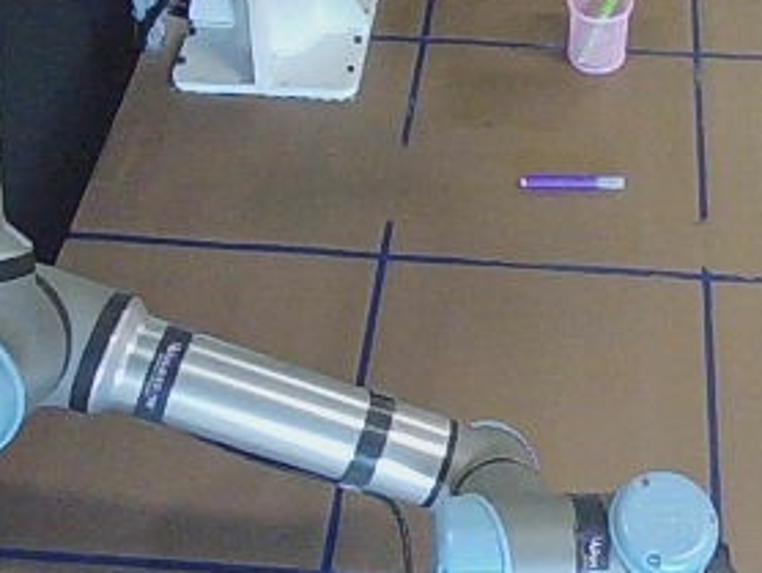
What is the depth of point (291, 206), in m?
1.298
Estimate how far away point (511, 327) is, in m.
1.194
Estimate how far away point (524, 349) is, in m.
1.177
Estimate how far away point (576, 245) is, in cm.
126.4
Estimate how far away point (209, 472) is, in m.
1.087
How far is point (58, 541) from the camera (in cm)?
104.3
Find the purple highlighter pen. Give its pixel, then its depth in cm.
(527, 182), 132.0 cm
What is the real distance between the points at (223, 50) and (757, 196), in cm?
77.4
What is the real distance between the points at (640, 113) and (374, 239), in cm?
41.4
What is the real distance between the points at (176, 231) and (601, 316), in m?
0.544
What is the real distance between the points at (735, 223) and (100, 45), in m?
0.992
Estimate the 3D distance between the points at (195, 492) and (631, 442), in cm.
47.0
